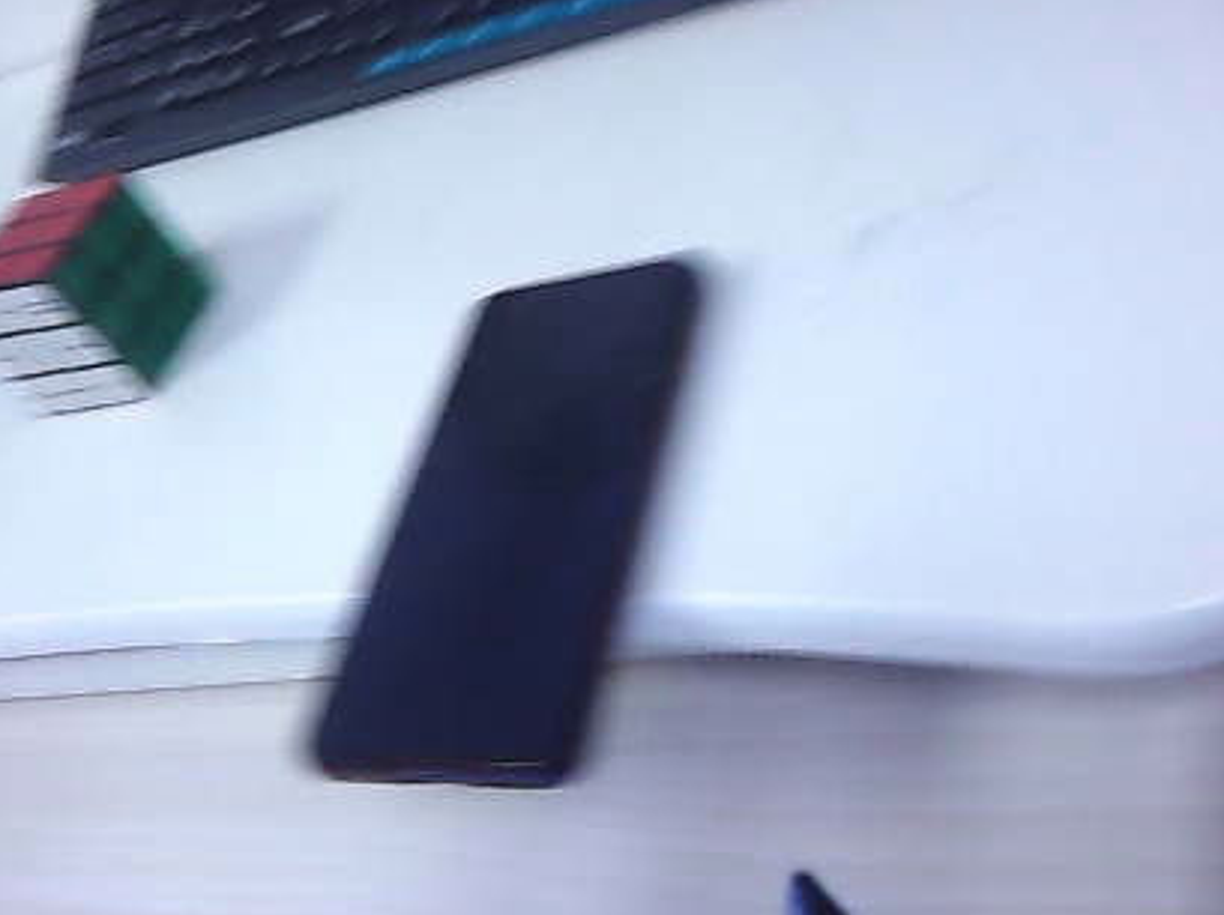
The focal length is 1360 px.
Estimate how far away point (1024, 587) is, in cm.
25.7
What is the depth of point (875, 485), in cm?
29.4
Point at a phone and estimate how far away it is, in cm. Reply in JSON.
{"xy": [513, 518], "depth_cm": 32.0}
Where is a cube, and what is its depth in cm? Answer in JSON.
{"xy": [82, 291], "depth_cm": 44.8}
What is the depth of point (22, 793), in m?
0.439
